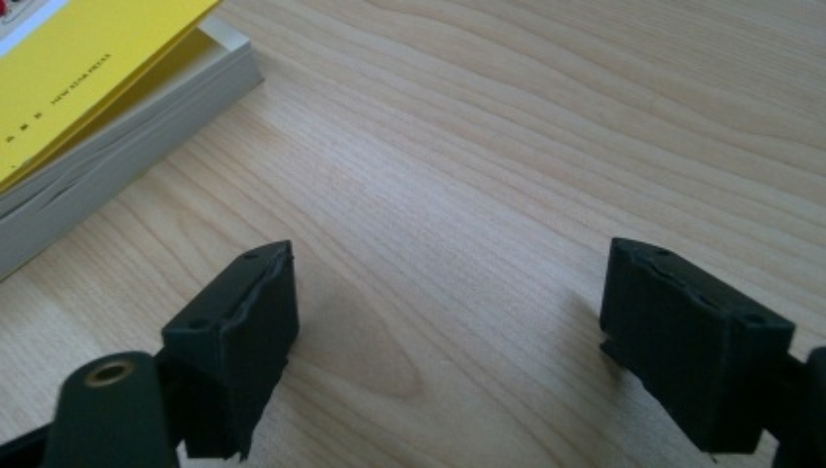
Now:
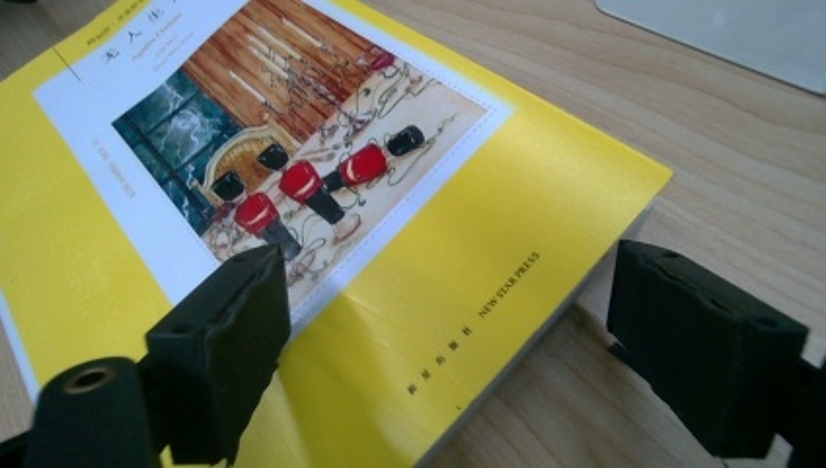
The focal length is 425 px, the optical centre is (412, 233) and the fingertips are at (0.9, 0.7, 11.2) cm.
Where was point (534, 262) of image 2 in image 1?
[106, 60]
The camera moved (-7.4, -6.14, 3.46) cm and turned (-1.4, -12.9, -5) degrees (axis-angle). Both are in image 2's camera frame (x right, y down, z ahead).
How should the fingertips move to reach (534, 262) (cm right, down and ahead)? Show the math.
Same point in image 1: (106, 60)
Lens distortion: small
With the camera's turn undone = (106, 60) rotated by (1.4, 12.9, 5) degrees = (245, 49)
Parallax in x = 245 - 534 = -289 px
Pixels from centre = 245 - 412 = -167 px
Depth = (focal length * move right - pixels from centre * move ahead) / parallax = (425 * (-7.4) - (-167) * 3.46) / (-289) = (-3145 - (-577.82)) / (-289) = -2567.18 / (-289) = 8.9 cm
Right of the camera = (x - centre x) * depth / focal length = (534 - 412) * 8.9 / 425 = 2.6 cm
Down from the camera = (y - centre y) * depth / focal length = (262 - 233) * 8.9 / 425 = 0.6 cm
From the fingertips = (right, down, depth) - fingertips = (2.6, 0.6, 8.9) - (0.9, 0.7, 11.2) = (1.7, -0.1, -2.3) cm
Would closing now pinch that exact spot? yes
